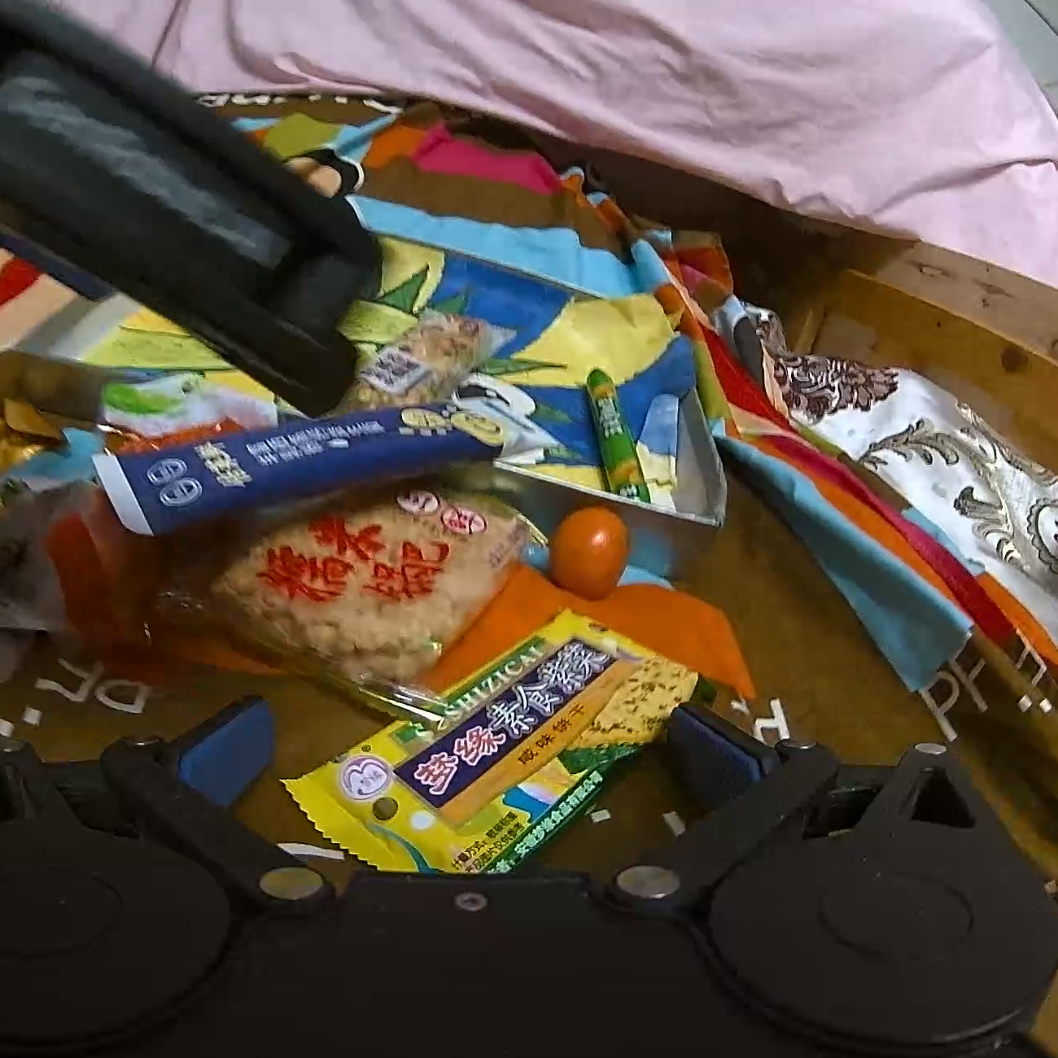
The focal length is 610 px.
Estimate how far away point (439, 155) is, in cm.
49.3
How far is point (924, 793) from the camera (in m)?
0.070
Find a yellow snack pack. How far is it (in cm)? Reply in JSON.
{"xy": [474, 795], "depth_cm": 13.2}
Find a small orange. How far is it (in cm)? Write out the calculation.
Position in the image: (592, 541)
Endpoints: (569, 591), (610, 510)
Apparent span = √((610 − 569)² + (591 − 510)²) = 91 px
Actual span ≈ 3.5 cm
Depth = focal length × actual span / apparent span = 610 × 3.5 / 91 = 23.5 cm
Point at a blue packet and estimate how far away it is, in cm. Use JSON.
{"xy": [168, 490], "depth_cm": 15.6}
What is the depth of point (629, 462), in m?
0.288
